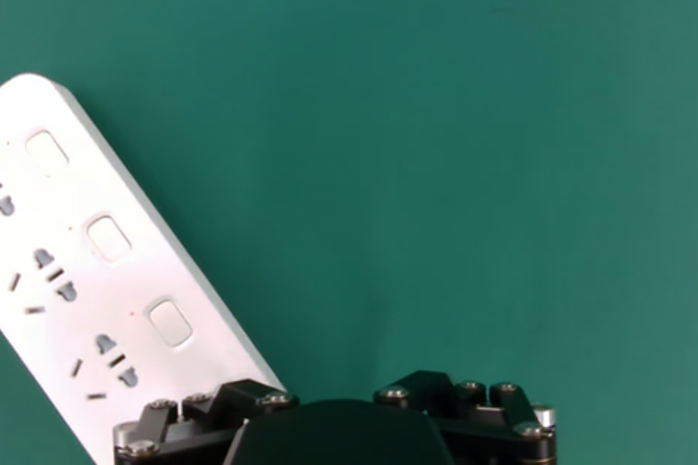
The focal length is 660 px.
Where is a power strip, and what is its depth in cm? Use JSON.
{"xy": [106, 309], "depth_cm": 27.0}
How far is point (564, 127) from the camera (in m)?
0.308
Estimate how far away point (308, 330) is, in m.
0.299
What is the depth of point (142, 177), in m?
0.297
